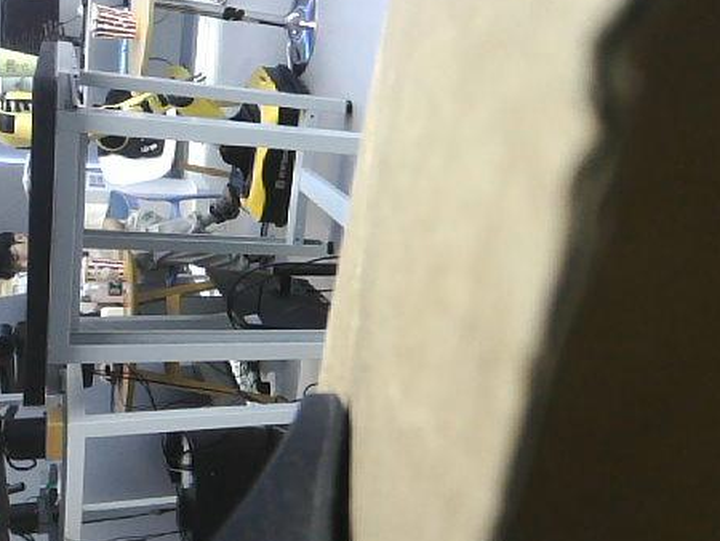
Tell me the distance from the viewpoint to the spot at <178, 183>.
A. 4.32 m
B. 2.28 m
A
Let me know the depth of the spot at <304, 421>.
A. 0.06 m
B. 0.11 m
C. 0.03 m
B
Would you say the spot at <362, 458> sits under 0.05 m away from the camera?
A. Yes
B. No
B
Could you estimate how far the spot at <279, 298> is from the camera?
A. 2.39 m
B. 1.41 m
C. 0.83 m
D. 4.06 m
A
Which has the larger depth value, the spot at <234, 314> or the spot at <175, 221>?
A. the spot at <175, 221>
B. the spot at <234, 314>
A
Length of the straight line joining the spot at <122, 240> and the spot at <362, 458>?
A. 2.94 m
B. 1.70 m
A
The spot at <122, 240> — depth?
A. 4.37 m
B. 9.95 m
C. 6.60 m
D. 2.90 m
D
